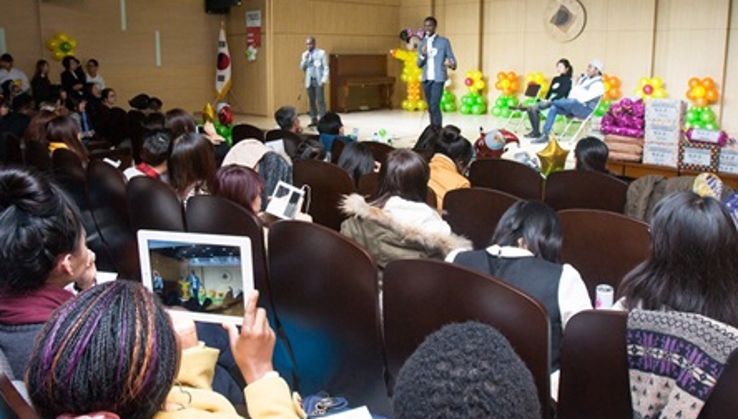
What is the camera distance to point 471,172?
4.18 m

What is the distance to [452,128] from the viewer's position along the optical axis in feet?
14.6

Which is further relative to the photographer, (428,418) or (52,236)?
(52,236)

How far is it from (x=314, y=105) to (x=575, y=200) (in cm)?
823

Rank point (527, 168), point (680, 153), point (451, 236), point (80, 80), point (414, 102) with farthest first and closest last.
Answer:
point (414, 102) > point (80, 80) > point (680, 153) > point (527, 168) > point (451, 236)

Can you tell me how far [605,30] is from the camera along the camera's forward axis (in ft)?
37.2

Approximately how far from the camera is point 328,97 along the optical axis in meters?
13.3

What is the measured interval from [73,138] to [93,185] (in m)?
1.31

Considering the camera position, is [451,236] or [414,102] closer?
[451,236]

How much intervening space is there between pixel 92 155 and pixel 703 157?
17.9 ft

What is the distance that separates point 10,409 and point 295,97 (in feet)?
40.5

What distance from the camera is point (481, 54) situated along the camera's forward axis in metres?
13.2

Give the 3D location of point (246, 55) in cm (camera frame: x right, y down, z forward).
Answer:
(-246, -310, 1288)

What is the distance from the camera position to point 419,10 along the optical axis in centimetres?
1434

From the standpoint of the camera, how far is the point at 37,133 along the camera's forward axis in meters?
4.98

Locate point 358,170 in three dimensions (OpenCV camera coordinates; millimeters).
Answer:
(-70, -248, 4074)

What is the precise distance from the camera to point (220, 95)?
13143 mm

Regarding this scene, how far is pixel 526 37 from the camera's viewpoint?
12434mm

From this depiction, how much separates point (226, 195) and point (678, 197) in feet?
5.61

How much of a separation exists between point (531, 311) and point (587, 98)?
8.25 m

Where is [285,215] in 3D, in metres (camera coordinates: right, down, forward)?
(-0.35, 0.02, 2.71)

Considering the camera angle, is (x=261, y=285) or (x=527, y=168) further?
(x=527, y=168)

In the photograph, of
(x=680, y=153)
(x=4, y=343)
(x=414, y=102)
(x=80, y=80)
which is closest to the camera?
(x=4, y=343)
